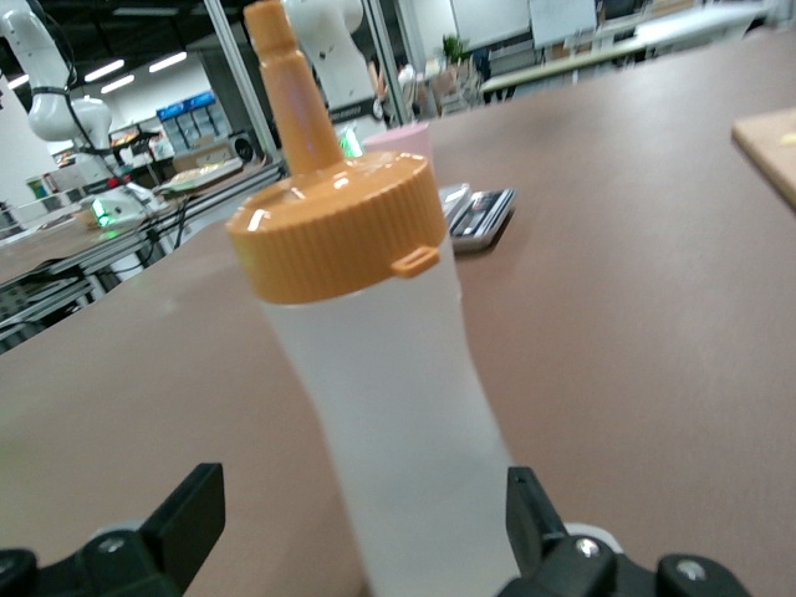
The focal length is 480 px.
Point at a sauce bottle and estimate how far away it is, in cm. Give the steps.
Pixel: (398, 411)
Edge pixels: (273, 327), (456, 277)
Apparent size = √((456 − 273)² + (327 − 277)²) = 190 px
Physical size ≈ 5.1 cm
Depth = focal length × physical size ÷ apparent size = 480 × 5.1 ÷ 190 = 12.9 cm
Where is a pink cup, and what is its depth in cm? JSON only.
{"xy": [406, 134], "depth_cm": 49.8}
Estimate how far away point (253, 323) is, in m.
0.478
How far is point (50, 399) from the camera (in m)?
0.454
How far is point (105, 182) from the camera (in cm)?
156.3
